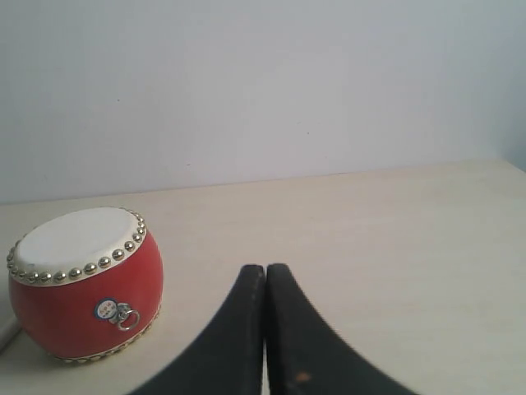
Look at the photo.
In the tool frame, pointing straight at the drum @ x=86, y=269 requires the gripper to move down.
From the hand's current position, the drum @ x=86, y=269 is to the left.
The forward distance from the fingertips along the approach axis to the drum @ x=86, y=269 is 194 millimeters.
